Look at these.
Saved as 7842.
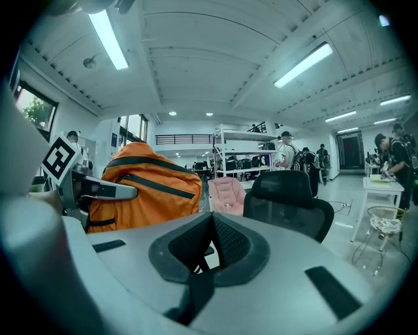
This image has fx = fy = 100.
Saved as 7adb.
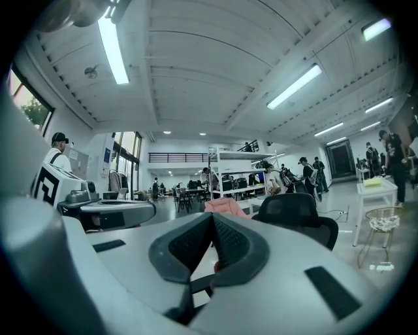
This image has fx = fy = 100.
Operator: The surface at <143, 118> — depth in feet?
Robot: 6.9 ft
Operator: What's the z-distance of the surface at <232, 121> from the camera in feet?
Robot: 8.2 ft
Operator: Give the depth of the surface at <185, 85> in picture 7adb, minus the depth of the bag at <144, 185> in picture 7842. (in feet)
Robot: 4.2 ft
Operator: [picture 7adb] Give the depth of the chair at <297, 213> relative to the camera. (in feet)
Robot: 1.3 ft
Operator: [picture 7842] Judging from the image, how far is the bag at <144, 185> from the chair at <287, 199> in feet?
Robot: 2.0 ft
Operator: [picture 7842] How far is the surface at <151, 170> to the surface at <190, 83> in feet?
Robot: 7.7 ft
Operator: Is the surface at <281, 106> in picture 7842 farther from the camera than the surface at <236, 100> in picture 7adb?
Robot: yes
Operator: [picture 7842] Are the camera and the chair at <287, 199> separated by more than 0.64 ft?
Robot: yes
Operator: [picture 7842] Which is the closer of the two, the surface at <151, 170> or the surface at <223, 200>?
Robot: the surface at <151, 170>
